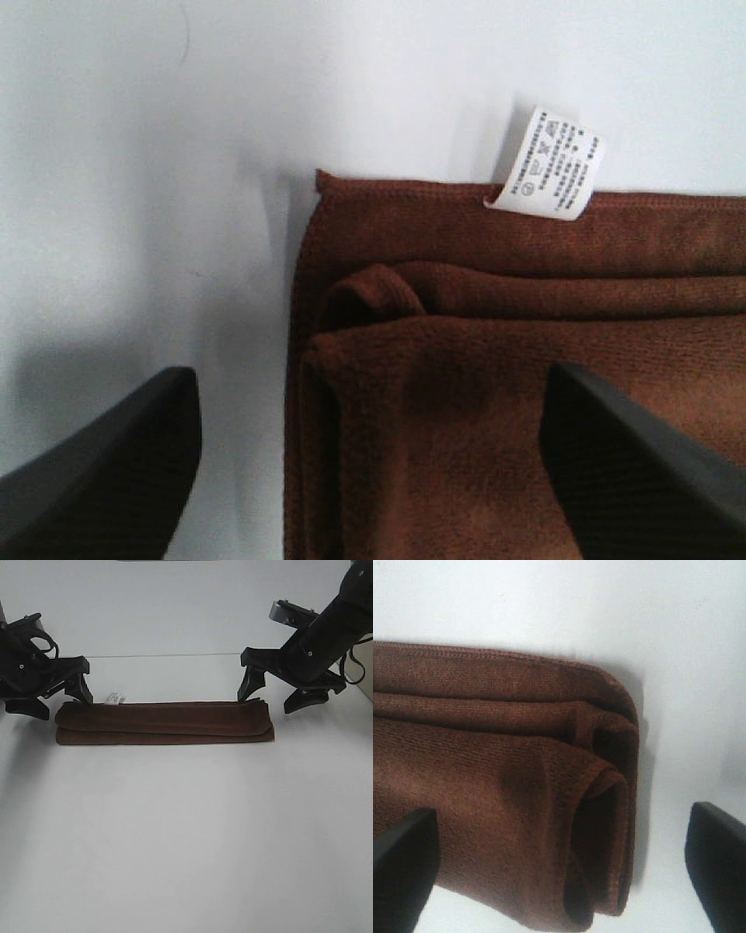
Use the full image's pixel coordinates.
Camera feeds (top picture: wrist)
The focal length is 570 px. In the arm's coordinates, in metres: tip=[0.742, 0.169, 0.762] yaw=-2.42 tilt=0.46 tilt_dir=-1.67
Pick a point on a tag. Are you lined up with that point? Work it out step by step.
Tag: at (549, 163)
Going straight down, the gripper lands at: (327, 369)
Error right in the image ≈ 0.060 m
Error up in the image ≈ 0.056 m
Image right, in the arm's axes = (cos(yaw), sin(yaw)) = (cos(-2.42), sin(-2.42)) = (-0.751, -0.661)
Image up, in the arm's axes = (-sin(yaw), cos(yaw)) = (0.661, -0.751)
Move = error right × image right + error up × image up = 0.060 × (-0.751, -0.661) + 0.056 × (0.661, -0.751) = (-0.008, -0.082) m
Goal = tip + move = (0.742, 0.169) + (-0.008, -0.082) = (0.734, 0.087) m
Distance to move = √((-0.008)² + (-0.082)²) = 0.082 m
Lined up (within 0.02 m)? 0.082 ≥ 0.02, so no
